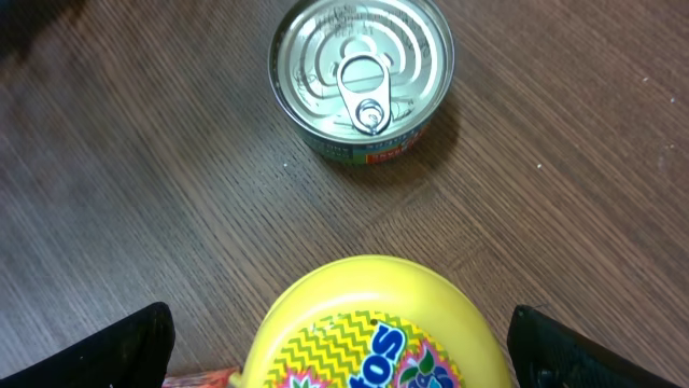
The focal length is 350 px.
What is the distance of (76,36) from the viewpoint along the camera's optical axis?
0.19 meters

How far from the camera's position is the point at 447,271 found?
0.515 ft

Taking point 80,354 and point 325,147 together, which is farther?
point 325,147

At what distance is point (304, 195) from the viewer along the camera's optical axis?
0.550 feet

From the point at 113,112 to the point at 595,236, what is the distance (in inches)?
9.63

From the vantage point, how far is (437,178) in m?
0.17

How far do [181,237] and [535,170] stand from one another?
6.74 inches

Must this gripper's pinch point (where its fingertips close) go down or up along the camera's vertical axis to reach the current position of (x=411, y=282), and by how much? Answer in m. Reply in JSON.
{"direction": "up", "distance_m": 0.017}

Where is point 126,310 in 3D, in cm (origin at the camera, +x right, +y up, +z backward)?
(-10.1, -5.5, -16.3)

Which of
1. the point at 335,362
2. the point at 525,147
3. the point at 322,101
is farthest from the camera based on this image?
the point at 525,147

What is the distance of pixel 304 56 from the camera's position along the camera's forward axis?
0.15m

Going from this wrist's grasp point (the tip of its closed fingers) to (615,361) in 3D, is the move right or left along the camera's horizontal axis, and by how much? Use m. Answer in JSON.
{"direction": "right", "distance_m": 0.051}

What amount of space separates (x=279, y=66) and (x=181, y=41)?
0.08 m

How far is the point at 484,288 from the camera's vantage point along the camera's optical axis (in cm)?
15.4

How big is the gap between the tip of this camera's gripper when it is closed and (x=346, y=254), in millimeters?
67

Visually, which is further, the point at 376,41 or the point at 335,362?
the point at 376,41

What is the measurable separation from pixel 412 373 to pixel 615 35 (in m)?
0.20

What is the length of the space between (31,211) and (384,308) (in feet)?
0.66

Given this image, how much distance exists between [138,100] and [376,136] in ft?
0.43

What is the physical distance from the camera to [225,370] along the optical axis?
0.499ft

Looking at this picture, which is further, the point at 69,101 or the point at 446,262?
the point at 69,101

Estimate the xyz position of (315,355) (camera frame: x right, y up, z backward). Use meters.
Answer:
(-0.005, -0.030, -0.065)

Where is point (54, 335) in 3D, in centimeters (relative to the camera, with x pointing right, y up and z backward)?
(-13.5, -6.7, -16.3)

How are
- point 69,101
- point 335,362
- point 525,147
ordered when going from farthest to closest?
point 69,101
point 525,147
point 335,362

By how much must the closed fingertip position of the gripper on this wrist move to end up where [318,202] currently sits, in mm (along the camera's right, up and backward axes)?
(-11, 31, -72)

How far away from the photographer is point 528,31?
17.6cm

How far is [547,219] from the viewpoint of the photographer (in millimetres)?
158
